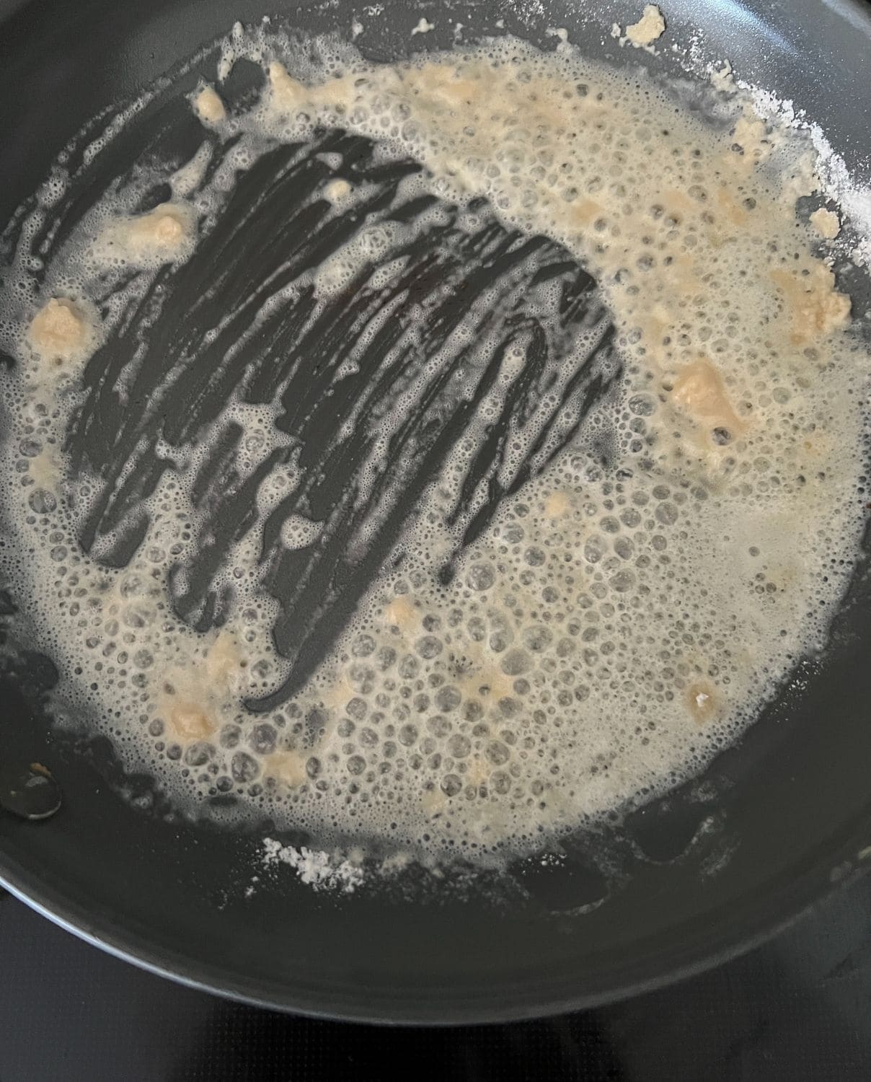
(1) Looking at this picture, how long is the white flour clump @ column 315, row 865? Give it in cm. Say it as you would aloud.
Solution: Three centimetres.
